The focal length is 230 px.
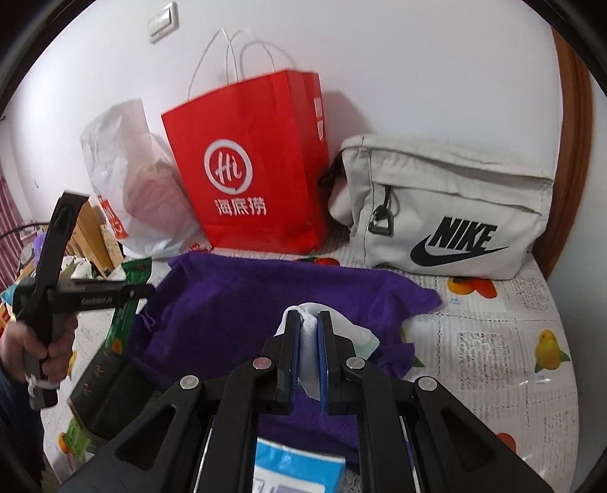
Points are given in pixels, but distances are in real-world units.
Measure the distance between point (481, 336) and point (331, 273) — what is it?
0.692 ft

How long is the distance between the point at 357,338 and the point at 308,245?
23.2 centimetres

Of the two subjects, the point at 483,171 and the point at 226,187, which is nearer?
the point at 483,171

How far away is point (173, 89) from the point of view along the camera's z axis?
0.338 metres

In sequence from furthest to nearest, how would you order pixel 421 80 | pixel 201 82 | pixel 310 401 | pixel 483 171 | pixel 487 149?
pixel 201 82
pixel 487 149
pixel 421 80
pixel 483 171
pixel 310 401

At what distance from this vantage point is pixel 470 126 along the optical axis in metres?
0.274

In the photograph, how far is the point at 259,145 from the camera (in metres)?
0.271

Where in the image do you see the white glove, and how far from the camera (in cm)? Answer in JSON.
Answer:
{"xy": [309, 337], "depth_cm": 10.6}

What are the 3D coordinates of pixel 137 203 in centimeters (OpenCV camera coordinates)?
(-30.1, -9.5, 32.3)

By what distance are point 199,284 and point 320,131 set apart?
305mm

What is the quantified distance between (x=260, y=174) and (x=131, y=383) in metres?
0.312

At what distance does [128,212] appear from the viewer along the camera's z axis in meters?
0.314

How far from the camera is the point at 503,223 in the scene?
22.0 cm

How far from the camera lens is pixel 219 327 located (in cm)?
27.9

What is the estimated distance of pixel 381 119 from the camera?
0.319m

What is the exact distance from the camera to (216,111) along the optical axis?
9.90 inches

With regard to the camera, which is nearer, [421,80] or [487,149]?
[421,80]

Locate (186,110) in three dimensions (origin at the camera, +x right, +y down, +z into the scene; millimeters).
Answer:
(-180, -216, 258)
